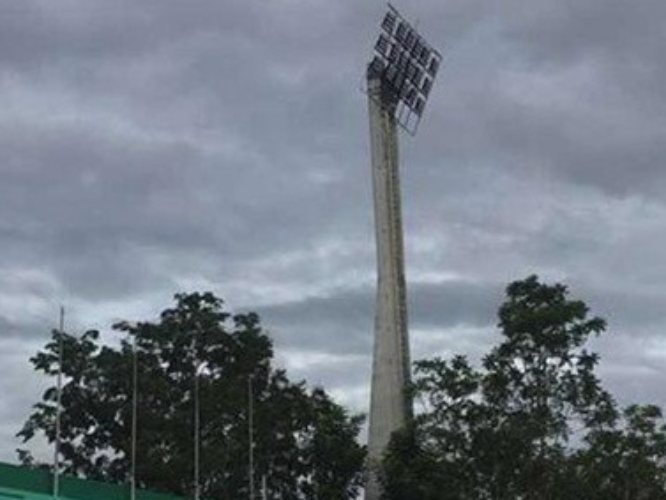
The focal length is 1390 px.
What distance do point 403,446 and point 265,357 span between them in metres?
9.18

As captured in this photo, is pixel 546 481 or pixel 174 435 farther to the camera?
pixel 174 435

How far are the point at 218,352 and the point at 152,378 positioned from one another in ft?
7.84

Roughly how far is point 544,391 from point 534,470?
221cm

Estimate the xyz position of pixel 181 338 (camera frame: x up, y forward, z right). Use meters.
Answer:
(-3.07, 48.57, -5.27)

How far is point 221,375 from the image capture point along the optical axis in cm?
4747

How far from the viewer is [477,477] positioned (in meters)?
37.6

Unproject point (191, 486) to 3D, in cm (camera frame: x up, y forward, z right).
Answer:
(-759, 4485, -452)

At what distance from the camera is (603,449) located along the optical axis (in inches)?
1468

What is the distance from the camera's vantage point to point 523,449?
3672 centimetres

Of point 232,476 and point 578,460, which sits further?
point 232,476

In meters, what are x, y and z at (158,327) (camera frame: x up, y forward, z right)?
(-2.73, 49.12, -6.13)

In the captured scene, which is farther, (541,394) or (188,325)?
(188,325)

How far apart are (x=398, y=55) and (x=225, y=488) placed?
15.6 metres

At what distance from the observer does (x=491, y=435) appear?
3711cm

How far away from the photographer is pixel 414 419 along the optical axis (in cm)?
3973

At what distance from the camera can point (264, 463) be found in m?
44.8

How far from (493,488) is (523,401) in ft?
8.13

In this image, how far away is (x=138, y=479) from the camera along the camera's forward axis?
46.2 m

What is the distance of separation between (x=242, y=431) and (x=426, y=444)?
840 cm

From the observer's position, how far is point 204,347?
48231 millimetres
